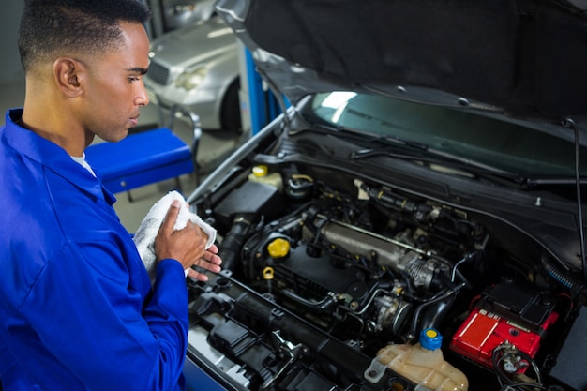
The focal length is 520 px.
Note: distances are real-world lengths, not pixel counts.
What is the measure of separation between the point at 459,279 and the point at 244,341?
2.80ft

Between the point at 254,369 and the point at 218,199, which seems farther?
the point at 218,199

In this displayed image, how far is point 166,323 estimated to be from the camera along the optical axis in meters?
1.30

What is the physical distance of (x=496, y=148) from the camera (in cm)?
222

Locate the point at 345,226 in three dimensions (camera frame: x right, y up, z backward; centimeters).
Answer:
(23, -14, -234)

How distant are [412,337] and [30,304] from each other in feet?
4.10

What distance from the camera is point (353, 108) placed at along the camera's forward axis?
270 centimetres

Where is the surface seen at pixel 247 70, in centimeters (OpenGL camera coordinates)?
(-41, 110, -461)

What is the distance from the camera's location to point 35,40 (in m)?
1.17

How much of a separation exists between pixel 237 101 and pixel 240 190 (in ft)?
8.97

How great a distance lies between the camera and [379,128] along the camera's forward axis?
2543 mm

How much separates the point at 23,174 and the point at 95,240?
224 millimetres

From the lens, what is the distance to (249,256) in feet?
7.55

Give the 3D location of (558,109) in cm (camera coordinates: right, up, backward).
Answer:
(89, 29, -176)

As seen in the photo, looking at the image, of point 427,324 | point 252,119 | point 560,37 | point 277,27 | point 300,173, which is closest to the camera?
point 560,37

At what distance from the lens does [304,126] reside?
278cm

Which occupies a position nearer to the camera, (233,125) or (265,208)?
(265,208)

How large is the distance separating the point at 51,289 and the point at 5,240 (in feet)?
0.51

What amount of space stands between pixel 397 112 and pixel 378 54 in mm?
545

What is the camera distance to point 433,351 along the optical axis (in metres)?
1.72

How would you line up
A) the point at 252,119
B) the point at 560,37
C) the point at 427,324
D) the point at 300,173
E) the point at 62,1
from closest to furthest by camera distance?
1. the point at 62,1
2. the point at 560,37
3. the point at 427,324
4. the point at 300,173
5. the point at 252,119

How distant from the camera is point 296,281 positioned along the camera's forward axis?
7.18ft

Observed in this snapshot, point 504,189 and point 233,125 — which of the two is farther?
point 233,125
